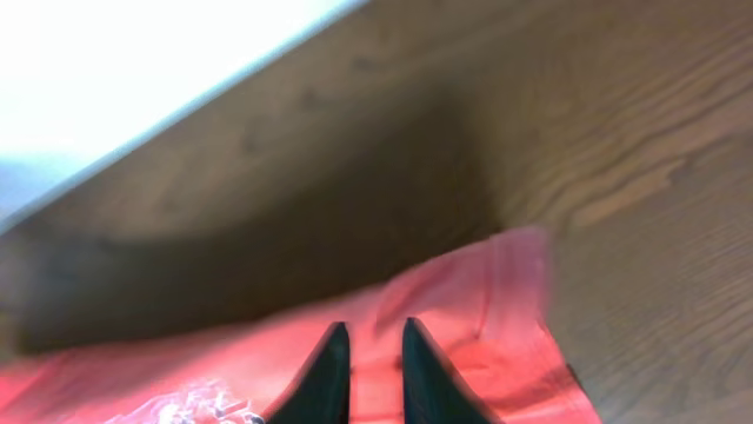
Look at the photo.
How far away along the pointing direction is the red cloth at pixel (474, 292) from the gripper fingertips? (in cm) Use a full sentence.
Only counting the approach direction, the red cloth is forward of the fingertip plane by 23.7 centimetres.

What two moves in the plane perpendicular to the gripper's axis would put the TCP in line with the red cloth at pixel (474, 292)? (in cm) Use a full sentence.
Aligning the claw with the red cloth at pixel (474, 292) in the end effector's frame takes 9.8 centimetres right and 15.8 centimetres down.

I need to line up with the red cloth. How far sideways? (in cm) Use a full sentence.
Relative to the jaws, the side-to-side position of the red cloth is 9.8 centimetres right.

